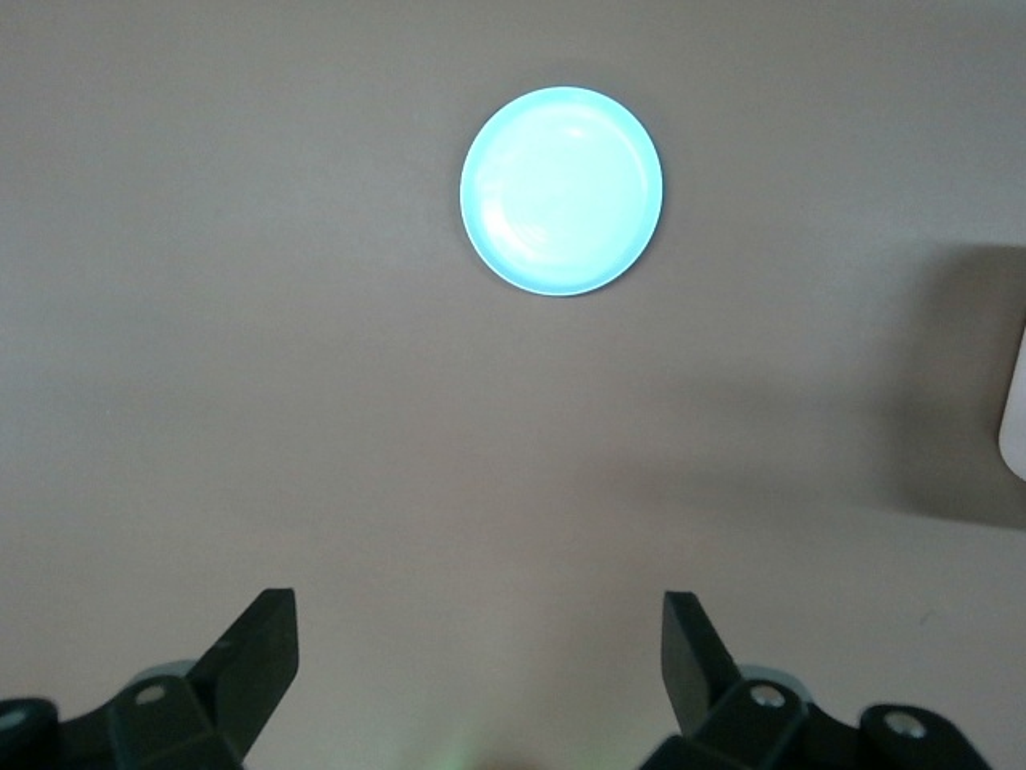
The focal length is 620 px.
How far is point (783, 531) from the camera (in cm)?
61.5
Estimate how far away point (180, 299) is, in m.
0.650
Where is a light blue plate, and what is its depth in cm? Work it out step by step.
Position in the image: (561, 185)
Edges: (561, 87), (561, 294)
Span in the image = 294 - 87 = 207 px
Actual span ≈ 18.5 cm
Distance from the camera = focal length * actual span / span in the image = 620 * 18.5 / 207 = 55.4 cm
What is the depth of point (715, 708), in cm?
11.0
